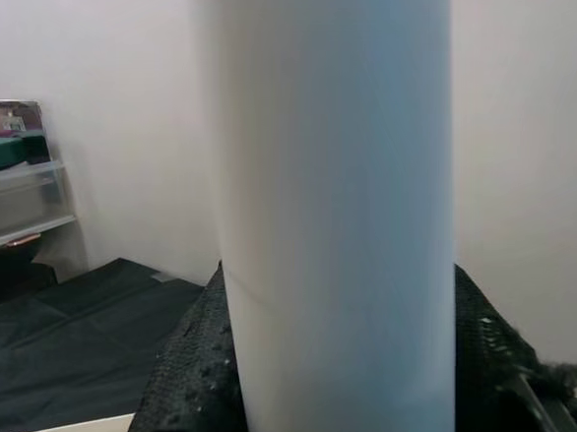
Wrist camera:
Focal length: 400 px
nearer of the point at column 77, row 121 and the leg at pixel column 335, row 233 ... the leg at pixel column 335, row 233
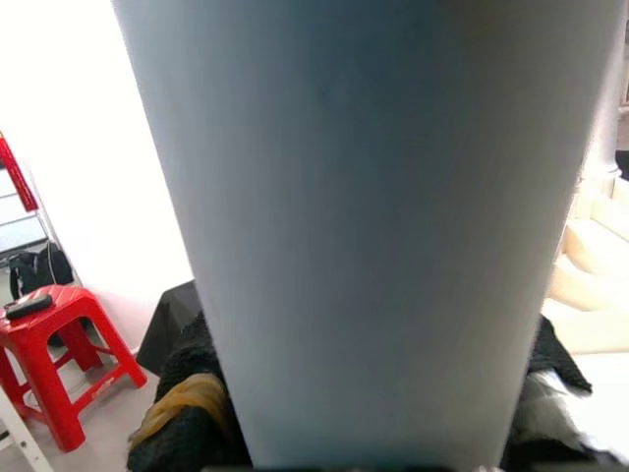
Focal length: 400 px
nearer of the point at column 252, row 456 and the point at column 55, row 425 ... the point at column 252, row 456
